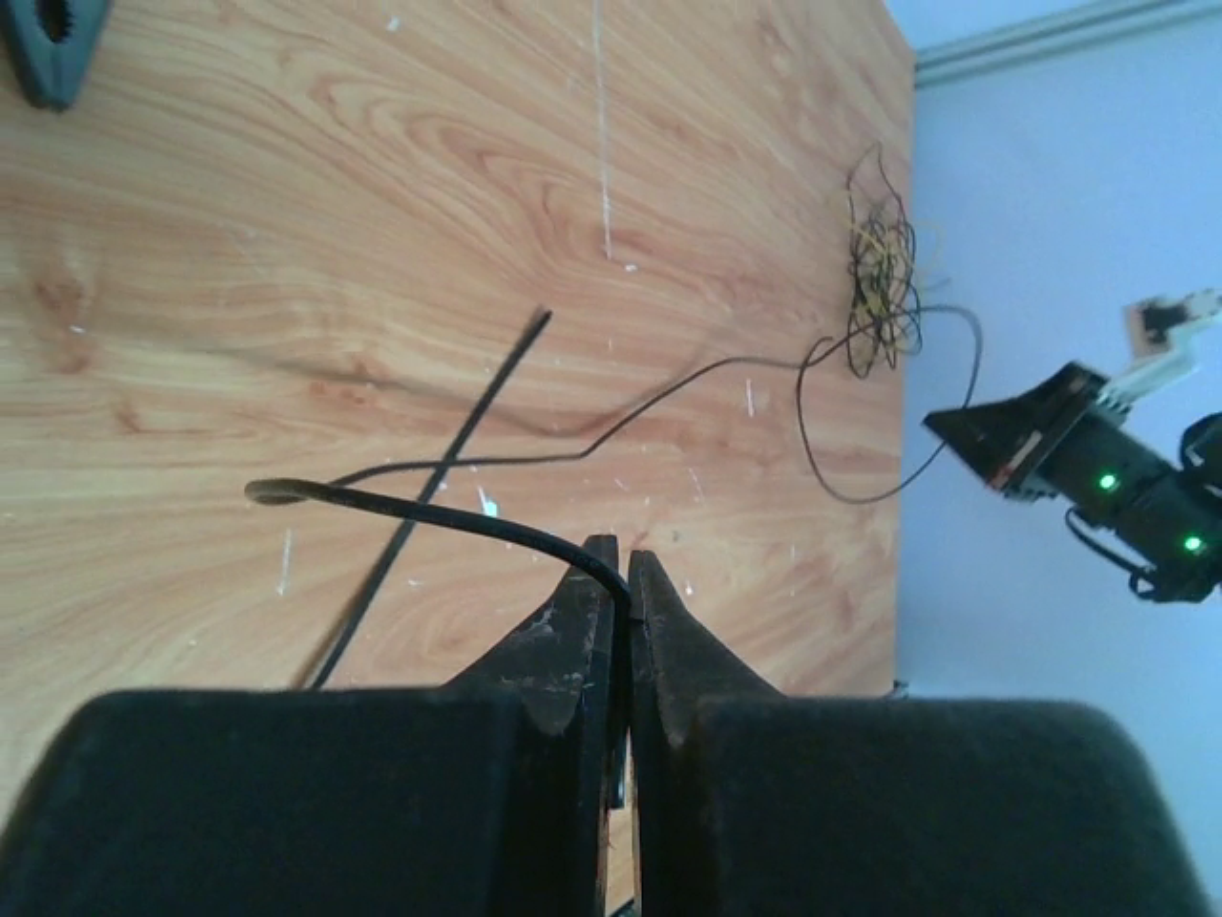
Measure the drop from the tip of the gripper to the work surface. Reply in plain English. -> The tips are 148mm up.
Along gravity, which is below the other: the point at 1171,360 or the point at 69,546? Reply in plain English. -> The point at 69,546 is lower.
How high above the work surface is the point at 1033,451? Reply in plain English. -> Its height is 166mm.
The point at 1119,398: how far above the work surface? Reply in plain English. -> It's 213mm up.
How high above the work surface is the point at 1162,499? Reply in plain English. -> It's 239mm up.
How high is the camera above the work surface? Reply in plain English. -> It's 236mm up.
